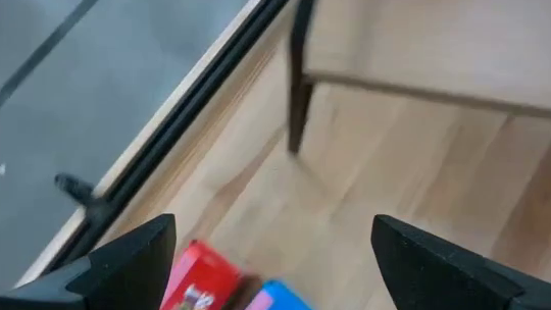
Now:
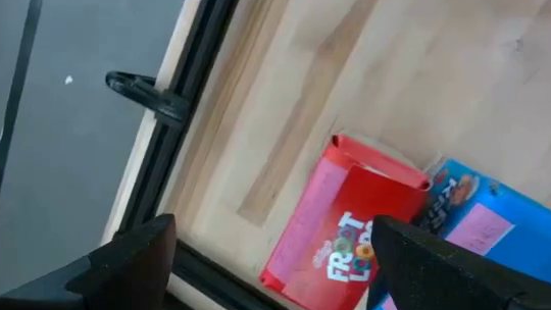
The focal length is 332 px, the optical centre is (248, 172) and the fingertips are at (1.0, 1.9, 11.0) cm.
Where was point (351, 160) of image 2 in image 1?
[199, 253]
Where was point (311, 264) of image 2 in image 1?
out of view
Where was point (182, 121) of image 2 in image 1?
[103, 223]
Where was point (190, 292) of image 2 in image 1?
out of view
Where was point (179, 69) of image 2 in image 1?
[113, 186]
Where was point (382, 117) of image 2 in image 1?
[250, 245]
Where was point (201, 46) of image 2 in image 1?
[134, 174]
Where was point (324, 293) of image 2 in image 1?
out of view
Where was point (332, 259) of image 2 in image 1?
out of view
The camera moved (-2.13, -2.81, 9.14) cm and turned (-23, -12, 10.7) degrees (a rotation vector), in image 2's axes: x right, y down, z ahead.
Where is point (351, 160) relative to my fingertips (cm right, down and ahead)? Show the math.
Match in image 1: (199, 253)
Lens distortion: small
Without the rotation = (199, 253) rotated by (23, 12, -10.7) degrees = (273, 119)
Parallax in x = 273 − 351 = -78 px
Pixels from centre = 273 − 248 = 25 px
Depth = (focal length × move right − pixels from centre × move ahead) ÷ parallax = (332 × (-2.13) − 25 × 9.14) ÷ (-78) = (-707.16 − 228.5) ÷ (-78) = -935.66 ÷ (-78) = 12.0 cm
Right of the camera = (x − centre x) × depth ÷ focal length = (351 − 248) × 12.0 ÷ 332 = 3.7 cm
Down from the camera = (y − centre y) × depth ÷ focal length = (160 − 172) × 12.0 ÷ 332 = -0.4 cm
From the fingertips = (right, down, depth) − fingertips = (3.7, -0.4, 12.0) − (1.0, 1.9, 11.0) = (2.7, -2.3, 1.0) cm
Would closing now pinch that exact spot? no
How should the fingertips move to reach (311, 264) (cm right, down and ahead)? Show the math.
Match in image 1: out of view, so can't triangulate
Estimated depth ≈ 12.7 cm
Right of the camera = (x − centre x) × depth ÷ focal length = (311 − 248) × 12.7 ÷ 332 = 2.4 cm
Down from the camera = (y − centre y) × depth ÷ focal length = (264 − 172) × 12.7 ÷ 332 = 3.5 cm
From the fingertips = (right, down, depth) − fingertips = (2.4, 3.5, 12.7) − (1.0, 1.9, 11.0) = (1.4, 1.6, 1.7) cm
Would closing now pinch that exact spot? no
